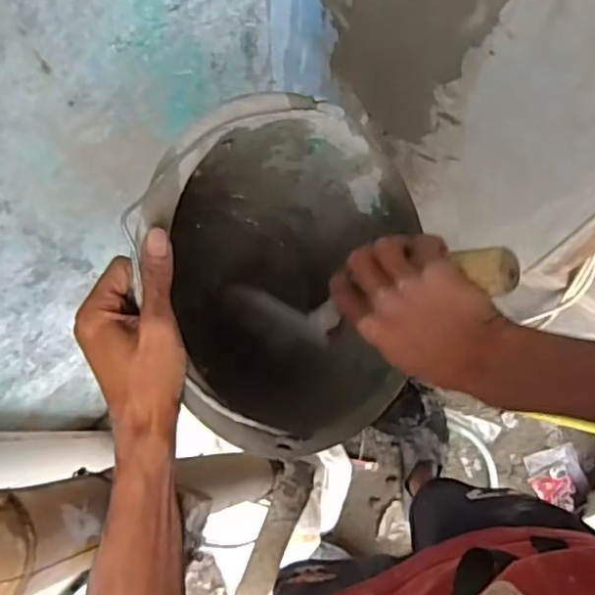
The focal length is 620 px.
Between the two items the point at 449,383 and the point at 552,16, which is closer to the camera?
the point at 449,383

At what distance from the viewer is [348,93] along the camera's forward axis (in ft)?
2.607

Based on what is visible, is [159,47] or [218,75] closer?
[159,47]

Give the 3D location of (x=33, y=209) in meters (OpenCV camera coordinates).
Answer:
(-0.271, -0.090, 0.640)

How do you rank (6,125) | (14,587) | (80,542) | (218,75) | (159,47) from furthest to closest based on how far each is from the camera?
(218,75) → (159,47) → (6,125) → (80,542) → (14,587)

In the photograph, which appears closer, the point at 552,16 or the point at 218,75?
the point at 552,16

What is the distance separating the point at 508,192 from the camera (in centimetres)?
77.7

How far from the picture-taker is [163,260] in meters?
0.378

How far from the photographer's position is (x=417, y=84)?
0.699 meters

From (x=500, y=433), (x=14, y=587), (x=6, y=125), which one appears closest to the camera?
(x=14, y=587)

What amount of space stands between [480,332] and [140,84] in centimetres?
43.8

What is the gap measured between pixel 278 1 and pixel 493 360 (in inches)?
20.58

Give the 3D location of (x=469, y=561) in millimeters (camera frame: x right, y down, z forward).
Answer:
(119, 183, 433)

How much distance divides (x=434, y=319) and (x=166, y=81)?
43.1cm

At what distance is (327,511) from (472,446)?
0.340m

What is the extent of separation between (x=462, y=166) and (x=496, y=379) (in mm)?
472

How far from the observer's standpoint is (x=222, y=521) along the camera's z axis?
1274mm

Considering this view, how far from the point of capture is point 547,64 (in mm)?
566

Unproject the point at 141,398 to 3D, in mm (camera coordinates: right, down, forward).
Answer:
(-91, 59, 363)

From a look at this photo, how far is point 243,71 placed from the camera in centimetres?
78.7

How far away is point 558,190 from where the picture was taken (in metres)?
0.716

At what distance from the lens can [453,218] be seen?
0.929 meters

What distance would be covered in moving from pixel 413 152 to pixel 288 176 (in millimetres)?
335
